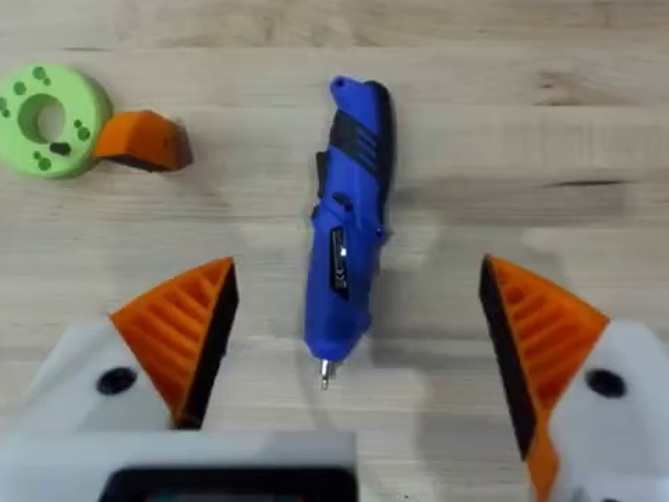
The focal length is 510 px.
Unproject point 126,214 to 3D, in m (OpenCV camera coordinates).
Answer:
(-0.165, -0.030, 0.409)

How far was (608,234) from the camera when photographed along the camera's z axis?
0.38m

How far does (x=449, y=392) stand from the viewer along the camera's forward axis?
395 mm

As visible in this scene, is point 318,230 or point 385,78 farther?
point 385,78

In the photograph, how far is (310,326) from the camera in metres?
0.36

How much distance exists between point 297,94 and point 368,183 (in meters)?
0.10

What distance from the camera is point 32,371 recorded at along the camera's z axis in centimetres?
42.3

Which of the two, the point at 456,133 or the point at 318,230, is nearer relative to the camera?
the point at 318,230

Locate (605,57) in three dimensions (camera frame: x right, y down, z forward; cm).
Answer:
(20.3, -14.5, 37.4)

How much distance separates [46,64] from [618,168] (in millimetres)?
437

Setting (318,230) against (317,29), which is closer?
(318,230)

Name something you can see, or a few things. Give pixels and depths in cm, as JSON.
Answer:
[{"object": "screwdriver", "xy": [347, 285], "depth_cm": 35.3}]

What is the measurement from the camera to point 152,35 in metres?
0.40

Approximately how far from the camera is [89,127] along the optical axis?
1.270ft

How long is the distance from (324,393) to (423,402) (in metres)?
0.08

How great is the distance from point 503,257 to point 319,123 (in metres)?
0.17

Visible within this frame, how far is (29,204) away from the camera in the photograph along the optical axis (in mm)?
415

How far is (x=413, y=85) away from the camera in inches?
15.21
